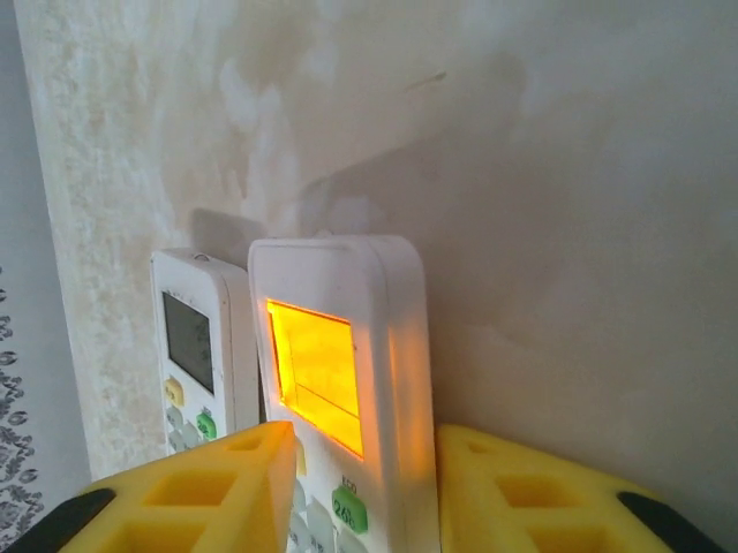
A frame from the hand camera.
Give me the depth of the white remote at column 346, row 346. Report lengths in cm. 8.4 centimetres
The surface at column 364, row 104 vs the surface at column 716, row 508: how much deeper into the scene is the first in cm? 3.7 centimetres
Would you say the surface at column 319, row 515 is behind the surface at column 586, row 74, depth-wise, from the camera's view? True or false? true
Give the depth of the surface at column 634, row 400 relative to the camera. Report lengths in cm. 6.8 centimetres
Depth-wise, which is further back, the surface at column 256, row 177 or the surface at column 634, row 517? the surface at column 256, row 177
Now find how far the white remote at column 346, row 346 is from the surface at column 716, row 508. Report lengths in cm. 6.0 centimetres
